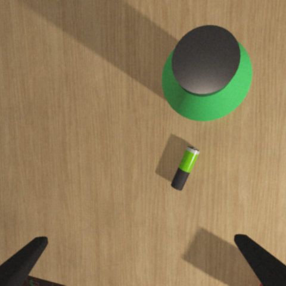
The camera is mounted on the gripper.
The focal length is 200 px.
> Seen from the camera, which is farther off, the bottle at (206, 73) or point (181, 149)? Answer in a sentence.
For the bottle at (206, 73) versus point (181, 149), the deeper object is point (181, 149).
> Is the camera more than 30 cm away from the battery at (184, 168)? (yes/no)
No
> Is the distance from the camera to point (81, 242) greater than the distance to point (81, 24)? (yes/no)
Yes
> Q: distance between the battery at (184, 168) and the bottle at (206, 73)? Answer in a sentence.
The distance separating the battery at (184, 168) and the bottle at (206, 73) is roughly 14.4 cm.
> Compute the norm of the vector from point (97, 24) to point (81, 242). Answer in a sentence.
The estimated distance from point (81, 242) to point (97, 24) is 29.4 cm.
> Any idea how far point (198, 239) is from point (119, 241)? Answer in a sentence.
A string stretched from point (198, 239) to point (119, 241) would measure 10.4 cm.
> I need to know: is point (119, 241) over 19 cm from the camera? (yes/no)
Yes
> Report the depth value at point (179, 254). Answer in a sentence.
Point (179, 254) appears at a camera distance of 25.1 cm.
